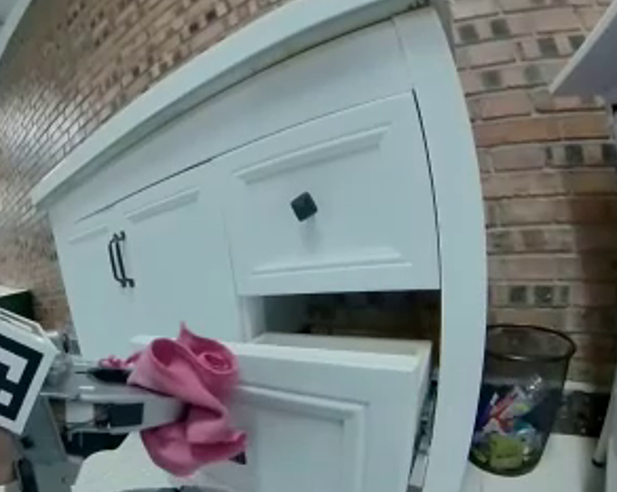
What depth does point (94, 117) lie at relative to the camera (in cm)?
133.0

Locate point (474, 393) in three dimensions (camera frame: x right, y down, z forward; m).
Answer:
(0.211, 0.161, 0.371)

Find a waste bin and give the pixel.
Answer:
[518, 398]

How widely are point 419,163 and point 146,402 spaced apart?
1.228 feet

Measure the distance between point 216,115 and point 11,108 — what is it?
8.520ft

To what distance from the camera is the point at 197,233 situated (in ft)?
1.739

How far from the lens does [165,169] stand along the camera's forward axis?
1.802 feet

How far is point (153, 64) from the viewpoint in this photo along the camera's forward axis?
3.726 ft

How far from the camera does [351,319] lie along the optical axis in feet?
2.617

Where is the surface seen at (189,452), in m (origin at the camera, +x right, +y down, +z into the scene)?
(-0.086, 0.166, 0.208)

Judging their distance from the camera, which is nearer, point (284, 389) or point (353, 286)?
point (284, 389)

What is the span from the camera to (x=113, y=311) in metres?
0.667

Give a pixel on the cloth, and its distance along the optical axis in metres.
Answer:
(184, 398), 0.212 metres

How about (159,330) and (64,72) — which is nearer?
(159,330)

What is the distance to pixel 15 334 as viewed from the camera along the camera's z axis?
131 millimetres

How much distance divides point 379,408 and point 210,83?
1.536ft

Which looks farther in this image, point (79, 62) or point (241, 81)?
point (79, 62)

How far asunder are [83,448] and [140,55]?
1.458 meters

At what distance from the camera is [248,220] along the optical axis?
489mm
